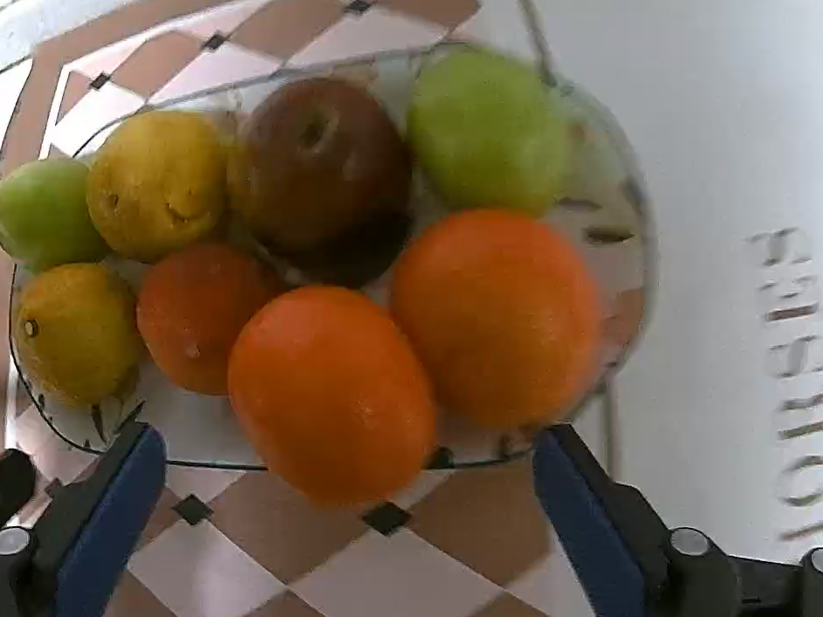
### Can I get the width of the orange at pixel (329, 387)?
(1) 0.082 m
(2) 0.049 m
(3) 0.029 m
(4) 0.136 m
2

### Depth estimate for the orange at pixel (329, 387), please.
(1) 0.039 m
(2) 0.071 m
(3) 0.022 m
(4) 0.128 m
4

### Can you tell how far the green apple at pixel (489, 131) is from the camera?
(1) 0.064 m
(2) 0.041 m
(3) 0.100 m
(4) 0.155 m
4

